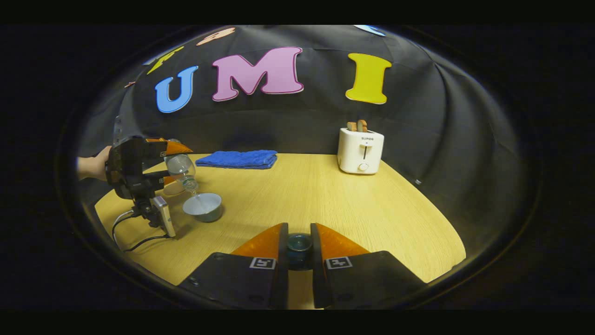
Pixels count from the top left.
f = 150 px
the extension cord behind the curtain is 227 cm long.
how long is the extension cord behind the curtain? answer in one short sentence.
the extension cord is 227 cm long.
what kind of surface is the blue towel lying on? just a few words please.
a light wooden table
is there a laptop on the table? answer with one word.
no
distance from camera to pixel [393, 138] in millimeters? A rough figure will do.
561
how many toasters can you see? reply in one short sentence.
there is one toaster.
